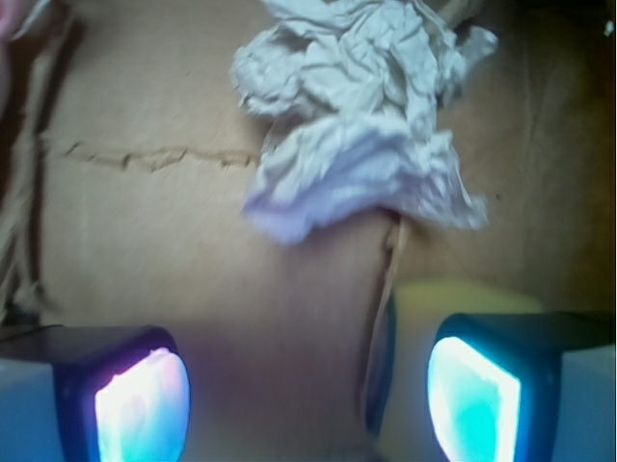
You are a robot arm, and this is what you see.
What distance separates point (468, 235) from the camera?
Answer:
I'd estimate 103 mm.
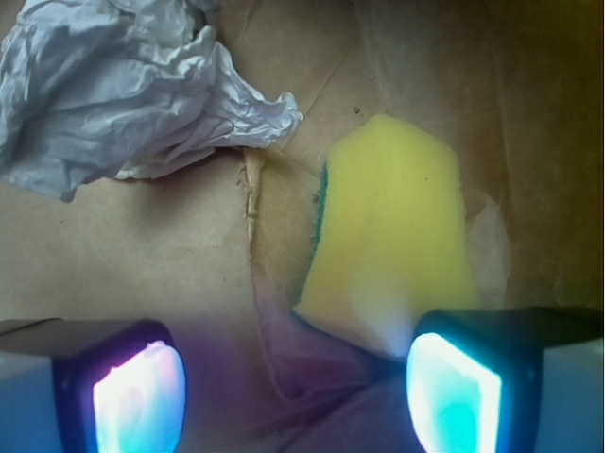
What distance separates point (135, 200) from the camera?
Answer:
I'd estimate 86 mm.
